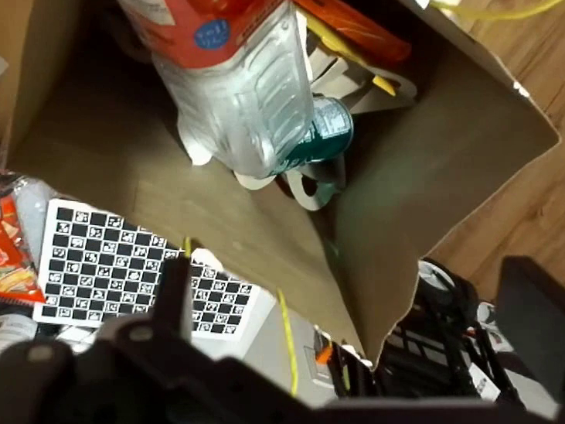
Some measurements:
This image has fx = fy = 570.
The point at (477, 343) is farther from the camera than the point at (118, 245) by 0.950 metres.
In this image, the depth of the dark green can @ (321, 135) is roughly 0.494 metres.
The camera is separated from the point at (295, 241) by 0.443 metres.
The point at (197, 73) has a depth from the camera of 0.353 metres.
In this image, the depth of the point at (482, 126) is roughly 0.372 metres.
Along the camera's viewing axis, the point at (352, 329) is 0.391 metres out.
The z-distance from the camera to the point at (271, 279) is 0.361 metres.
